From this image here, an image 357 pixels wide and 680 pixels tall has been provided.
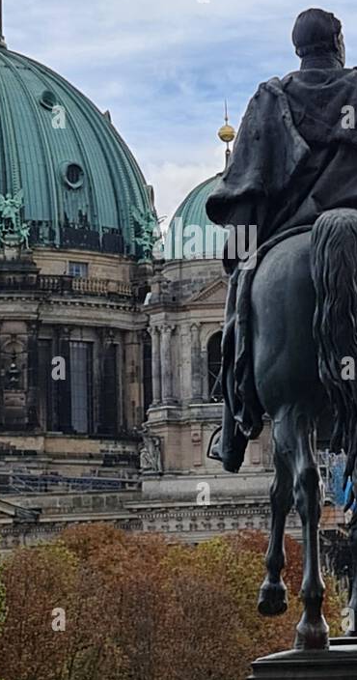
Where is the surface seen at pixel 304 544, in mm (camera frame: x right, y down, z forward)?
(841, 1362, 19021)

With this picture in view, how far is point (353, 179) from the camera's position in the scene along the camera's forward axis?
19.8 meters

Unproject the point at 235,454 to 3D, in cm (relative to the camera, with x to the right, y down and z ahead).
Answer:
(41, 82, 2033)

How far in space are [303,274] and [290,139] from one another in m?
1.06

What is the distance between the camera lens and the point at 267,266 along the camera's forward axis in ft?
63.6

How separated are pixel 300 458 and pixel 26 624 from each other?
52.0 metres

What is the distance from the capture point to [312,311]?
62.6 feet

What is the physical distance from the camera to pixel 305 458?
19.2 metres

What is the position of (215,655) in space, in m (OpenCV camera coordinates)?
(1.01, 8.56, 77.47)

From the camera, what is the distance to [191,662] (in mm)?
76480

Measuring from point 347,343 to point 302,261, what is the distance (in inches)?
30.1

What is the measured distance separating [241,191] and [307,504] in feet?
7.34

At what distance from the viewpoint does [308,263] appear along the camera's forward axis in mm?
19174

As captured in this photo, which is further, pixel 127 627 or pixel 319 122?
pixel 127 627

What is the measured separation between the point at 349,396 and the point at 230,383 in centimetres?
131

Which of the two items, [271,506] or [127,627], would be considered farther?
[127,627]

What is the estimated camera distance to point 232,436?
66.2 feet

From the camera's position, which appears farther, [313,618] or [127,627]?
[127,627]

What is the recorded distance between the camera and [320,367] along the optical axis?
1892cm

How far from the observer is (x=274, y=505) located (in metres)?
19.8

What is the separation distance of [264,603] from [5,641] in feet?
162
